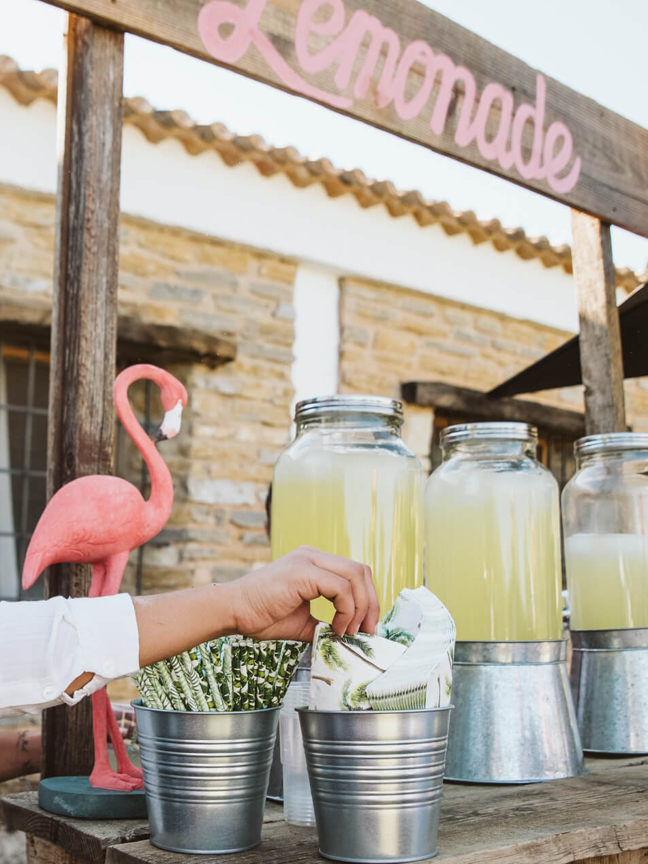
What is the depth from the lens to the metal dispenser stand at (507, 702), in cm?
163.7
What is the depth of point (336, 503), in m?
1.601
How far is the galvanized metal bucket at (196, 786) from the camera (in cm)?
117.9
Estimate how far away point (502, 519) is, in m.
1.770
